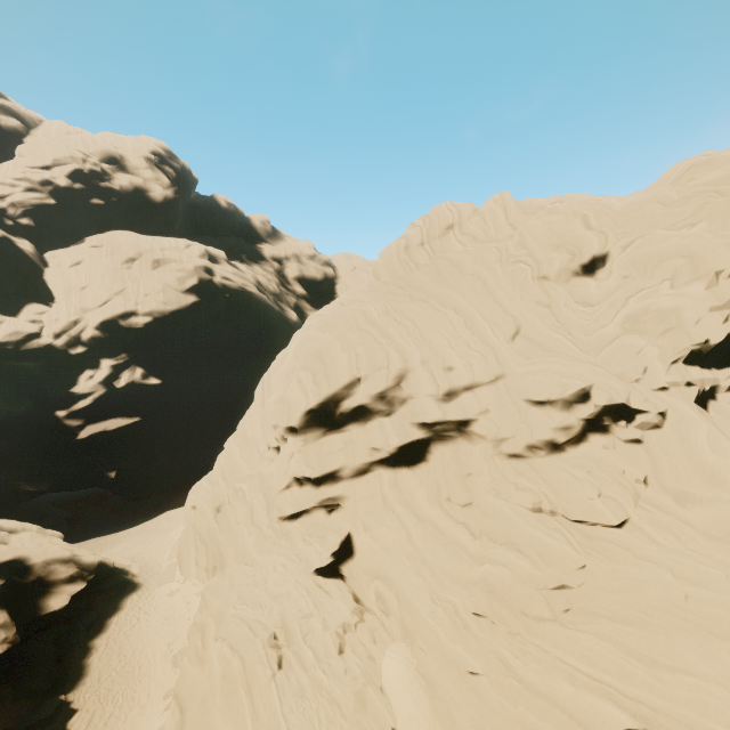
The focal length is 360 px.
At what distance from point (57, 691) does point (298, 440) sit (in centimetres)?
1943

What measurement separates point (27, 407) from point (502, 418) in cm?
5701

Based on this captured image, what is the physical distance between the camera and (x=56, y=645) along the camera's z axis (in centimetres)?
2389

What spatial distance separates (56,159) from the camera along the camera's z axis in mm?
62094

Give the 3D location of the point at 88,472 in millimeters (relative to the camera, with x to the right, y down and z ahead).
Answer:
(-35878, 13981, 47344)

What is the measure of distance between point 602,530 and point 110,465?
57.0m

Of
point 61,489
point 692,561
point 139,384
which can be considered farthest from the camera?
point 139,384

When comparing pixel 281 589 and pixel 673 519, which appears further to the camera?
pixel 281 589

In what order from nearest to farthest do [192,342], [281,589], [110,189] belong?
[281,589] → [192,342] → [110,189]

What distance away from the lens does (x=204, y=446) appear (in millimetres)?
58219

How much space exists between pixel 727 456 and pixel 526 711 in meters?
15.2

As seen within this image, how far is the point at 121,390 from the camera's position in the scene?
53.4m

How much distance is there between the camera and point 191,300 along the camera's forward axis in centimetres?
5706

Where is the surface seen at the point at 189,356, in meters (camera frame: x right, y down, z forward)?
(-28.03, -1.37, 58.44)

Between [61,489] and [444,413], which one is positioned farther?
[61,489]

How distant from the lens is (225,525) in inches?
1193

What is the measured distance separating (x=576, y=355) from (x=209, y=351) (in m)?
55.4

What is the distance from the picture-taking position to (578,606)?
16.6 m

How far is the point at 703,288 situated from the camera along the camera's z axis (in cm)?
2014

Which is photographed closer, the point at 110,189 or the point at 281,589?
the point at 281,589

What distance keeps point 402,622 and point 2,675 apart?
889 inches

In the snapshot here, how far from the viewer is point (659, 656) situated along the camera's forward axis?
45.3ft

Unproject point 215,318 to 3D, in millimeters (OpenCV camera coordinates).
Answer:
(-25260, -7780, 61469)
